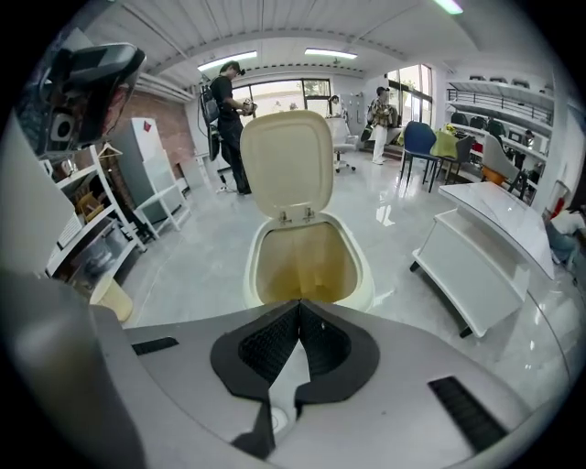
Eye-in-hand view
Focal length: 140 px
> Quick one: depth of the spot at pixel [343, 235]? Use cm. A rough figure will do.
28
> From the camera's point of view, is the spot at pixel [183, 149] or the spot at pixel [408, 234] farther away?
spot at pixel [183, 149]
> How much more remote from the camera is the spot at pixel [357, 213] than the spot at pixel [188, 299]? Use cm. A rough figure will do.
46
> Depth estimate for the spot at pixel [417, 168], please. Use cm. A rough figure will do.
218
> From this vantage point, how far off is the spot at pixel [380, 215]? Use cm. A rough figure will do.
100
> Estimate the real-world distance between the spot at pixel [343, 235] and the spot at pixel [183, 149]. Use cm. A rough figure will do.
466
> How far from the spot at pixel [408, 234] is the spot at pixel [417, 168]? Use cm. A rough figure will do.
260
